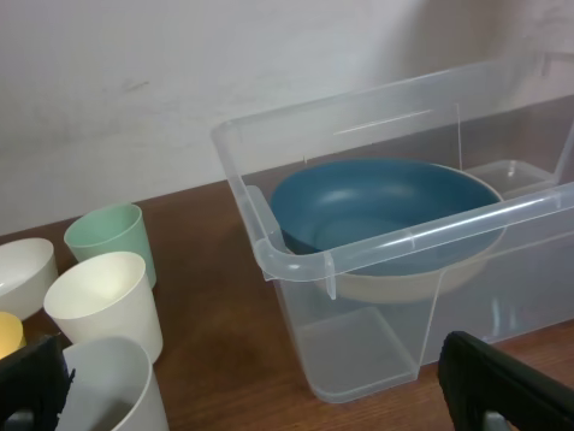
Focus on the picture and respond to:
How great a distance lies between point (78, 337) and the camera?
256 mm

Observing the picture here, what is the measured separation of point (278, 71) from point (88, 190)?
334 millimetres

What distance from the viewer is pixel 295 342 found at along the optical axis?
24.8 centimetres

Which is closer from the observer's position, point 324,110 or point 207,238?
point 324,110

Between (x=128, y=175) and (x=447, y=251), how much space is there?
1.609ft

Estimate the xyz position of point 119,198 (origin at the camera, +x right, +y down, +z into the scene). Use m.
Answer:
(-0.257, -0.027, 0.583)

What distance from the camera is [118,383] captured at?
235 millimetres

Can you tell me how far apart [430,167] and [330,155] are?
10.6 centimetres

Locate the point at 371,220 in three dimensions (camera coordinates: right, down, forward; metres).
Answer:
(0.088, 0.006, 0.420)

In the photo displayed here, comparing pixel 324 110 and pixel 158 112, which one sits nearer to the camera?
pixel 324 110

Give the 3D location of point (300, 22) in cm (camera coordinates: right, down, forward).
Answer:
(1.8, -27.3, 55.3)

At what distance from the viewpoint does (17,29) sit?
45.8cm

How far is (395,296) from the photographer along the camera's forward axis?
0.22m

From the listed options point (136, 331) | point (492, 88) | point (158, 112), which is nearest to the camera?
point (136, 331)

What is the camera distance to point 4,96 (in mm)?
482

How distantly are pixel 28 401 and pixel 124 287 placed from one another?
0.824 ft

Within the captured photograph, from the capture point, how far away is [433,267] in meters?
0.22

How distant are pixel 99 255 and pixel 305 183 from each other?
0.712ft

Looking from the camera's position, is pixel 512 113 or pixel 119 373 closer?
pixel 119 373

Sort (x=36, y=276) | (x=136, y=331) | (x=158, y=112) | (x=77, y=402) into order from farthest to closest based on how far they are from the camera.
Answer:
(x=158, y=112), (x=36, y=276), (x=136, y=331), (x=77, y=402)

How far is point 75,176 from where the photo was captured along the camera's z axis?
55.1 cm

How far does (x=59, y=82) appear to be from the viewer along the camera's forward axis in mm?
495

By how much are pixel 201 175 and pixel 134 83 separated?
0.536ft
